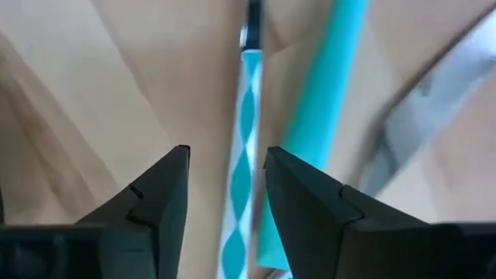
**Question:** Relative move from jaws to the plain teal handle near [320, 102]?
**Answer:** right 3.4 cm, then up 1.7 cm, then forward 1.5 cm

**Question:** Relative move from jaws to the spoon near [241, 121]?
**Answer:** right 0.5 cm, then up 0.8 cm, then forward 1.9 cm

